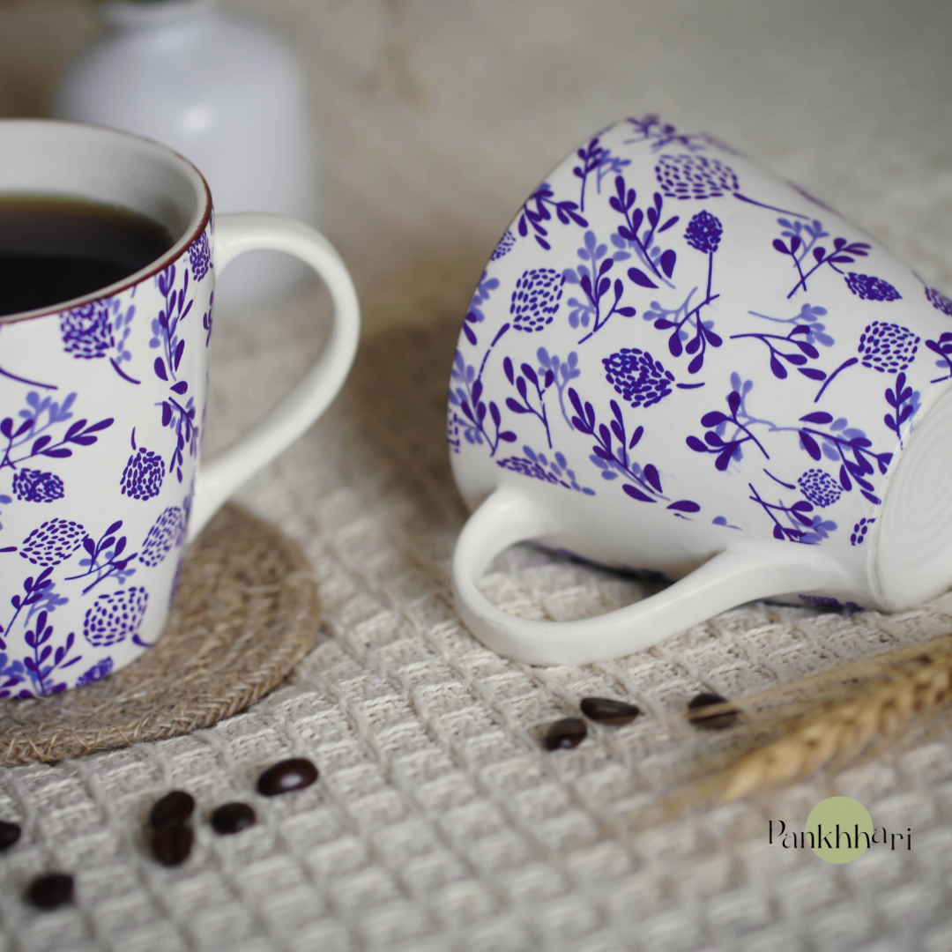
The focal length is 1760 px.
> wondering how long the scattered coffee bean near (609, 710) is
Best guess, 11 mm.
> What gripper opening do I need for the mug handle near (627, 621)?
About 29 mm.
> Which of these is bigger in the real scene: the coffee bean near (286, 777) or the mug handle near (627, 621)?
Looks like the mug handle.
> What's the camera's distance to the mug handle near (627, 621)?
Approximately 329 mm.
